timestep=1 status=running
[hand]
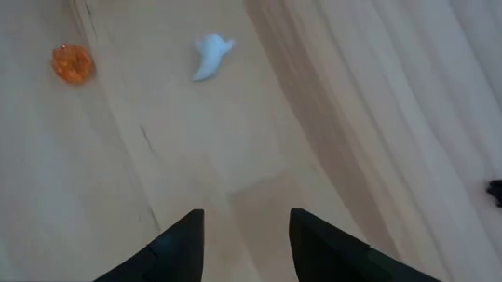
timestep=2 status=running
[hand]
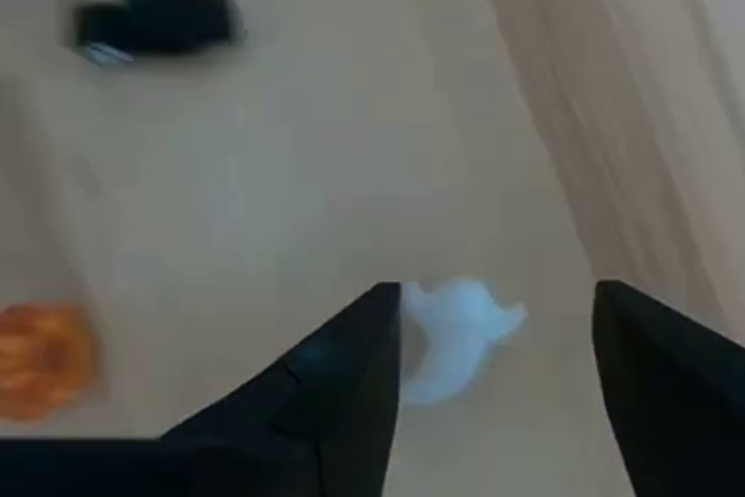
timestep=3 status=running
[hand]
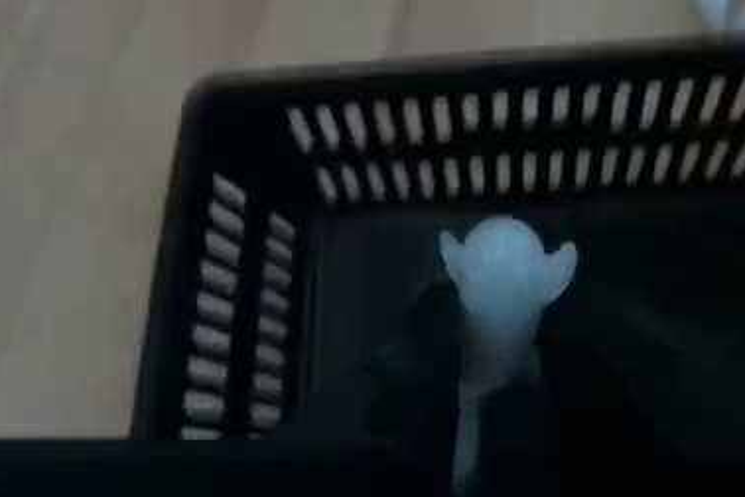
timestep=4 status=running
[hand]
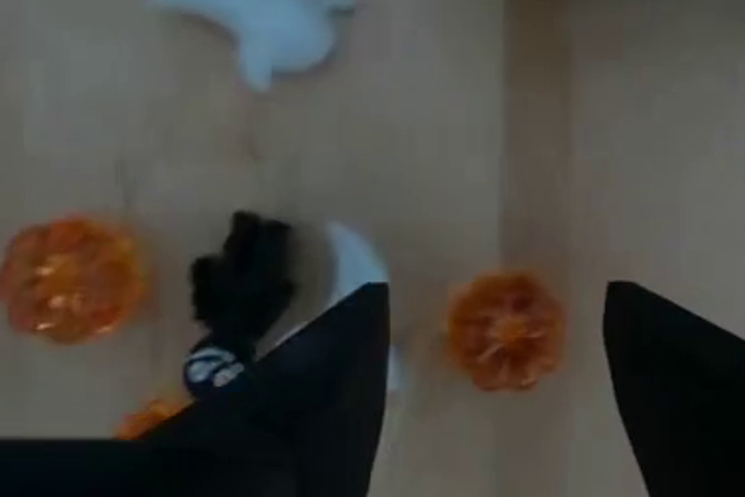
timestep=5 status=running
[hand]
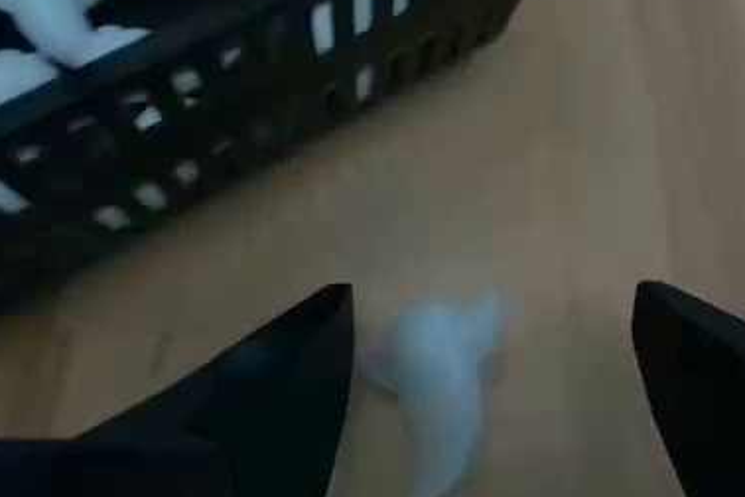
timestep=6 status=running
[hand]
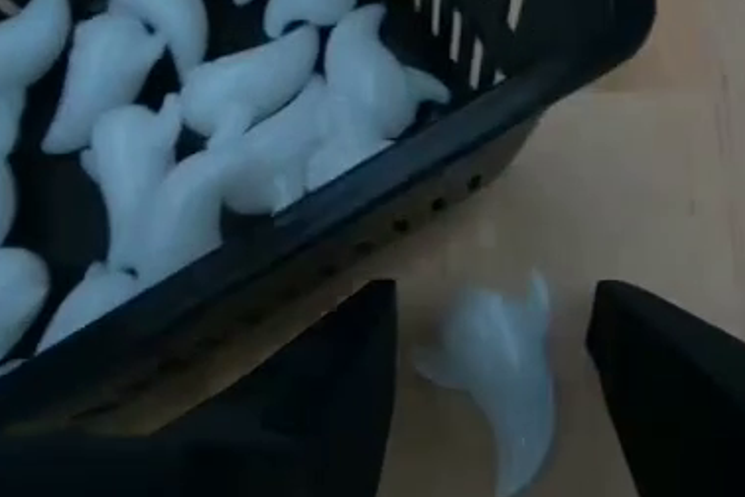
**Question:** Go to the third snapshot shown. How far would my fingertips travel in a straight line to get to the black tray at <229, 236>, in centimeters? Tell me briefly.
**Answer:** approx 7.5 cm

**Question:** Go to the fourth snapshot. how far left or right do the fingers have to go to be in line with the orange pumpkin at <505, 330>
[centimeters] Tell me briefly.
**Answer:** Should be 0.3 cm right.

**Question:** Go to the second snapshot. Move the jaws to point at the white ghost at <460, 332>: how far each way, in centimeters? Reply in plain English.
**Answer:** Needs 0.5 cm left and 2.7 cm down to point at the white ghost at <460, 332>.

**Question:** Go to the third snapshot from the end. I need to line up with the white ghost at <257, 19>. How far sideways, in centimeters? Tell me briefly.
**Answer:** Should be 4.4 cm left.

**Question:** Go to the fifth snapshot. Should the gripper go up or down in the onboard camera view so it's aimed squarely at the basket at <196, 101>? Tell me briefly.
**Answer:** Looks like up.

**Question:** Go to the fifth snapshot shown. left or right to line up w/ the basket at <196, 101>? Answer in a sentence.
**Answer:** For the basket at <196, 101>, it's left.

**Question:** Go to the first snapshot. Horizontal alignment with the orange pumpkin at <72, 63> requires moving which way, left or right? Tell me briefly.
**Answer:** My answer: left.

